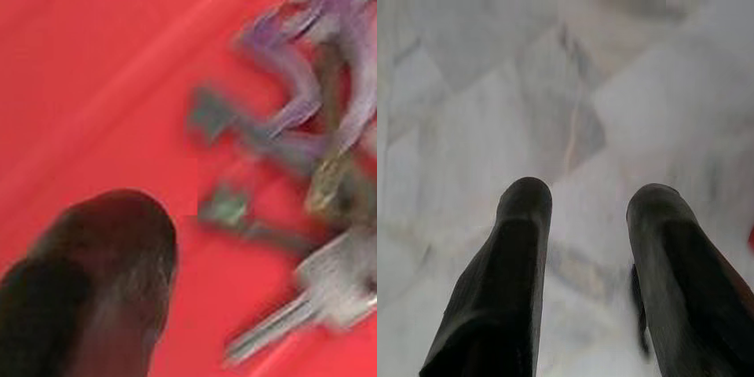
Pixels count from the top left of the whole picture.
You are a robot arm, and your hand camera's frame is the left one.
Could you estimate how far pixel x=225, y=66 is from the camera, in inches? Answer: Depth: 8.9 in.
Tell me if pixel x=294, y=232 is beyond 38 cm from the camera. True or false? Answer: false
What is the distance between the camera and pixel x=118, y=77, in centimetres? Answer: It's 23.5 cm away.
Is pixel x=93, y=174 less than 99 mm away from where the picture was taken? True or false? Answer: false
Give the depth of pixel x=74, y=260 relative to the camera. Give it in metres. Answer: It's 0.078 m away.
